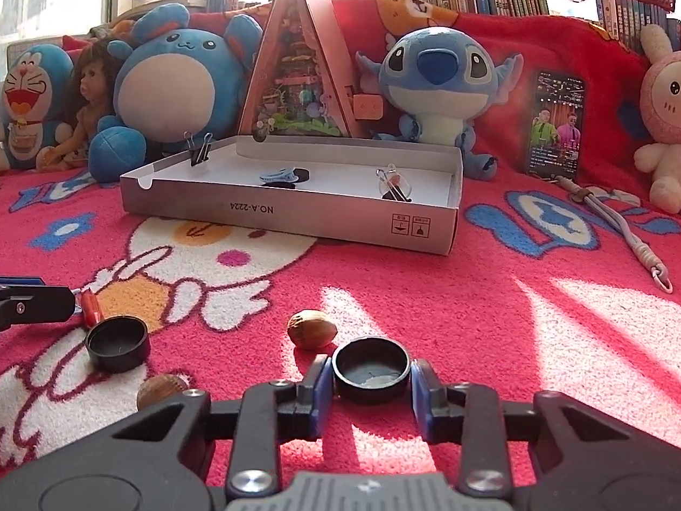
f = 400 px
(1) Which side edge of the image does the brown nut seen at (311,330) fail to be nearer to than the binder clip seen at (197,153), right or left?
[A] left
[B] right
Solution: [A] left
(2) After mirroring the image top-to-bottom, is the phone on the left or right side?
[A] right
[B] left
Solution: [A] right
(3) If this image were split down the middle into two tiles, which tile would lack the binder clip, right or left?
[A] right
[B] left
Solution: [A] right
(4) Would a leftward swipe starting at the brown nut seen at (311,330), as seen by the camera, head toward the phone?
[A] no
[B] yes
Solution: [A] no
